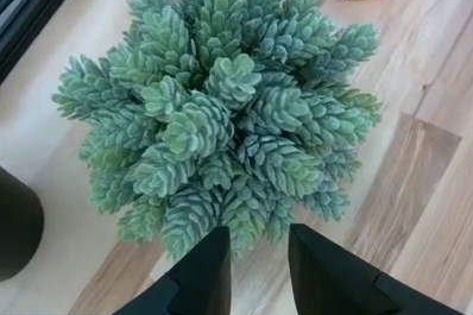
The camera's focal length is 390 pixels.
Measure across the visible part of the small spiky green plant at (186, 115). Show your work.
Real size ≈ 14.1 cm
Opposite edges: (81, 156), (376, 44)
Size in the image = √((376 - 81)² + (156 - 44)²) = 316 px
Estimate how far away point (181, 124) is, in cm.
13.2
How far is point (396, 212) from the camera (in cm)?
24.2
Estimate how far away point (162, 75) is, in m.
0.16
